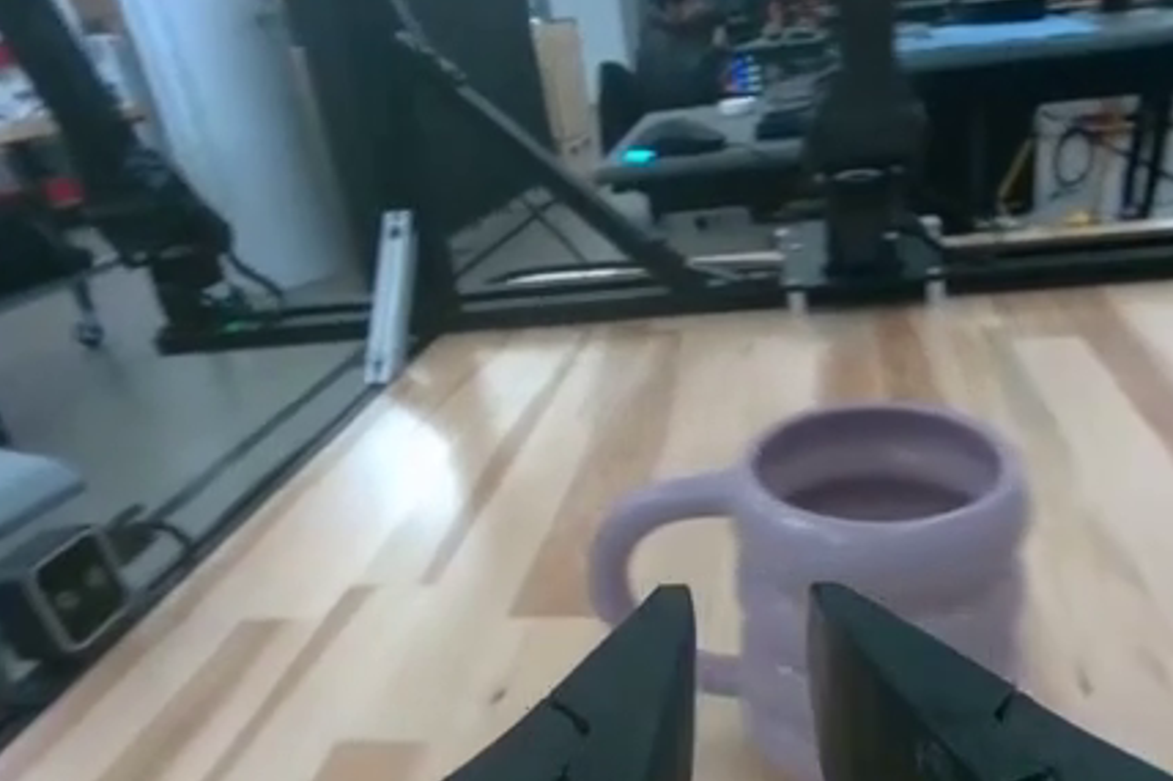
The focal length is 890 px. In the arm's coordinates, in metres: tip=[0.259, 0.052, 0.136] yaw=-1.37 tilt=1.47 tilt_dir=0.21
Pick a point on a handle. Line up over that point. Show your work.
Handle: at (681, 500)
Where the gripper would land: below the picture
Offset right in the picture ≈ -0.010 m
Offset up in the picture ≈ 0.144 m
Picture right, in the arm's axes = (cos(yaw), sin(yaw)) = (cos(-1.37), sin(-1.37)) = (0.199, -0.980)
Picture up, in the arm's axes = (-sin(yaw), cos(yaw)) = (0.980, 0.199)
Move = offset right * picture right + offset up * picture up = -0.010 * (0.199, -0.980) + 0.144 * (0.980, 0.199) = (0.139, 0.038) m
Target = tip + move = (0.259, 0.052) + (0.139, 0.038) = (0.398, 0.090) m
Length of the move = sqrt(0.139^2 + 0.038^2) = 0.144 m
Lined up to begin with (within 0.02 m)? 0.144 >= 0.02, so no
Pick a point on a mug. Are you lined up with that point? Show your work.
Mug: at (870, 497)
Where the gripper would land: below the picture
Offset right in the picture ≈ 0.049 m
Offset up in the picture ≈ 0.162 m
Picture right, in the arm's axes = (cos(yaw), sin(yaw)) = (cos(-1.37), sin(-1.37)) = (0.199, -0.980)
Picture up, in the arm's axes = (-sin(yaw), cos(yaw)) = (0.980, 0.199)
Move = offset right * picture right + offset up * picture up = 0.049 * (0.199, -0.980) + 0.162 * (0.980, 0.199) = (0.169, -0.016) m
Target = tip + move = (0.259, 0.052) + (0.169, -0.016) = (0.428, 0.036) m
Length of the move = sqrt(0.169^2 + (-0.016)^2) = 0.170 m
Lined up (within 0.02 m)? 0.170 >= 0.02, so no
